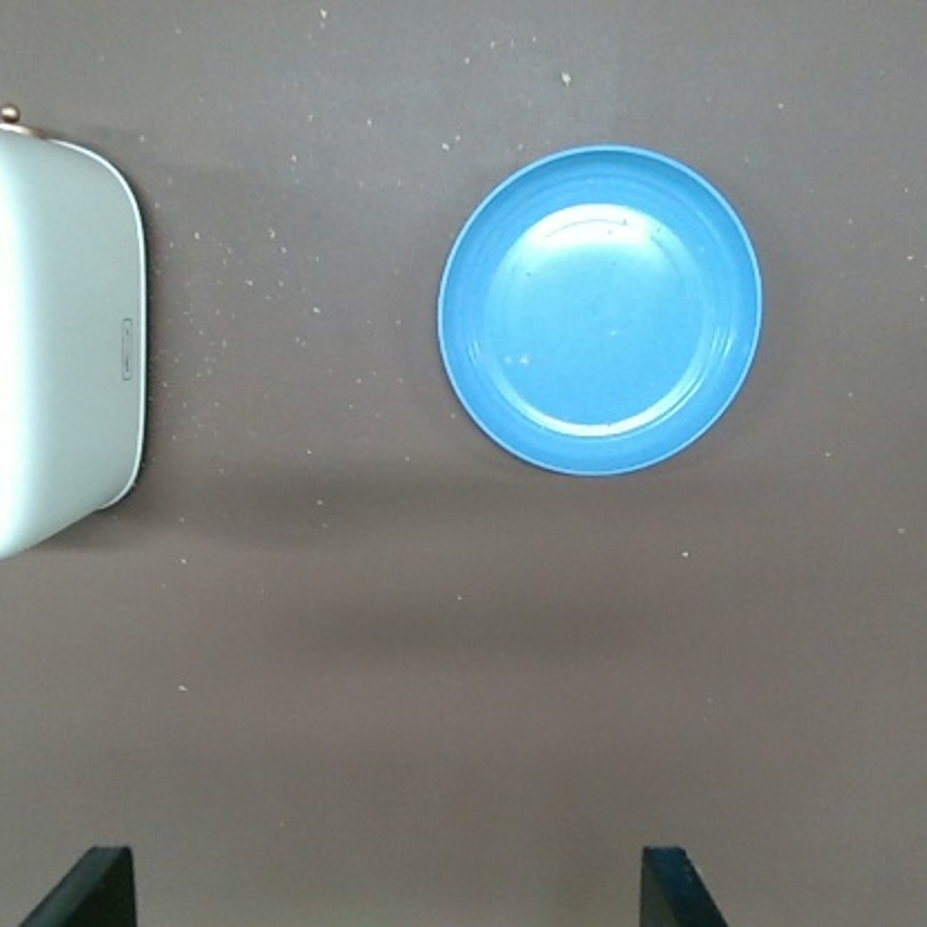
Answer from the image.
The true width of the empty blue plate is 19.9 cm.
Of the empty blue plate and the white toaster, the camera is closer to the white toaster.
